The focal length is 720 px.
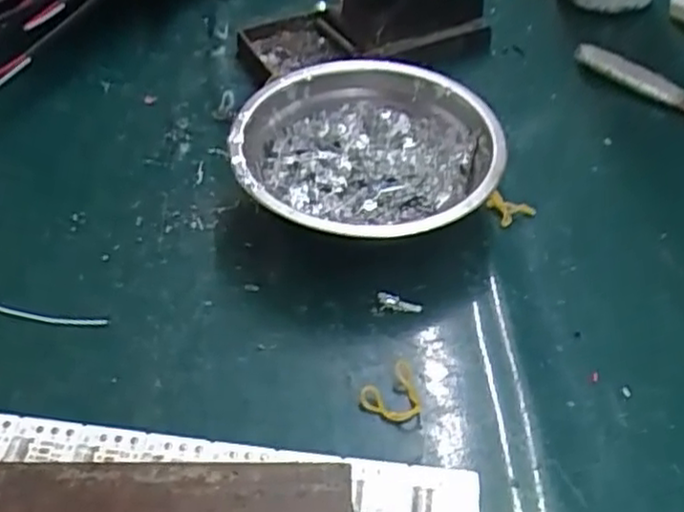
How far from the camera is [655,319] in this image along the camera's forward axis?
1.036ft

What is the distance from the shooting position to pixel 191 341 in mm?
314

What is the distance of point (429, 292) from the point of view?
32.9 centimetres

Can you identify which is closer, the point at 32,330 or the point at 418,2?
the point at 32,330

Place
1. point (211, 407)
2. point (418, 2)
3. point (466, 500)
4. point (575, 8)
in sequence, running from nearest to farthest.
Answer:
1. point (466, 500)
2. point (211, 407)
3. point (418, 2)
4. point (575, 8)

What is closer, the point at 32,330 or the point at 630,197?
the point at 32,330

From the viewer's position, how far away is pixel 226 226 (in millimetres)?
356

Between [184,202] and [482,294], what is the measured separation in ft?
0.524

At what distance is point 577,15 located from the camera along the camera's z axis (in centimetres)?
47.9

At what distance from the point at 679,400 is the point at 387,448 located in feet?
0.396

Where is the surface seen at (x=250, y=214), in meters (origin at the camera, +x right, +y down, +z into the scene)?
(-0.045, -0.021, 0.355)

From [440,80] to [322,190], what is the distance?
0.284 feet

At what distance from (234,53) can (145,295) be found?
197 millimetres

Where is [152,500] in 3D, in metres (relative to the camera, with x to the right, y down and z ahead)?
(-0.063, 0.082, 0.240)

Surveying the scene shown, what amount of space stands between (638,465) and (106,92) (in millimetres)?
377

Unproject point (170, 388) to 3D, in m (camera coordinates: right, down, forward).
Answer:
(-0.071, 0.055, 0.297)

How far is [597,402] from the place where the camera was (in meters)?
0.291

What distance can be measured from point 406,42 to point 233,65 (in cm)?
11.3

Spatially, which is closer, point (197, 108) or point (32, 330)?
point (32, 330)

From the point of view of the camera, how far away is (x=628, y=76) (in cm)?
42.4

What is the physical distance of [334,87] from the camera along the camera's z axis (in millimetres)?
387

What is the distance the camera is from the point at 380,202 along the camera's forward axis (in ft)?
1.151

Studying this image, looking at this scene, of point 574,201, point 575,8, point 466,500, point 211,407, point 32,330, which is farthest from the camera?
point 575,8
